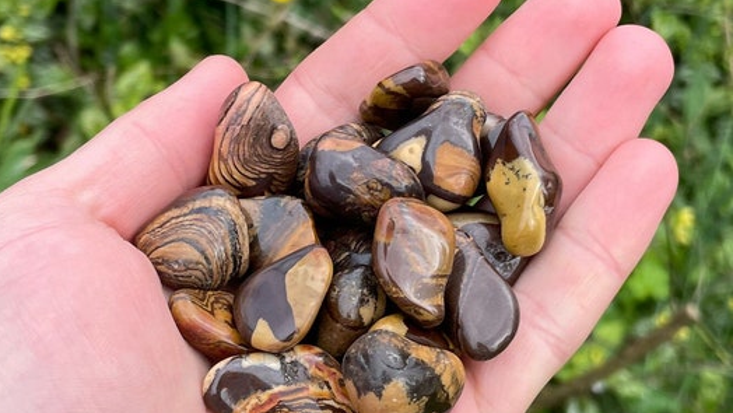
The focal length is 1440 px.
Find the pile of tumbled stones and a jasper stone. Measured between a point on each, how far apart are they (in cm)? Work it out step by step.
Pile of tumbled stones: pixel (353, 259), depth ≈ 28.4 cm
Jasper stone: pixel (284, 398), depth ≈ 26.5 cm
Difference across the image ≈ 2.8 cm
Depth difference = 28.4 − 26.5 = 1.9 cm
Straight-line distance = √(difference across the image² + depth difference²) = √(2.8² + 1.9²) = 3.4 cm
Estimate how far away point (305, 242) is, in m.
0.28
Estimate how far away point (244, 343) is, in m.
0.27
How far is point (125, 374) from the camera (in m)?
0.25
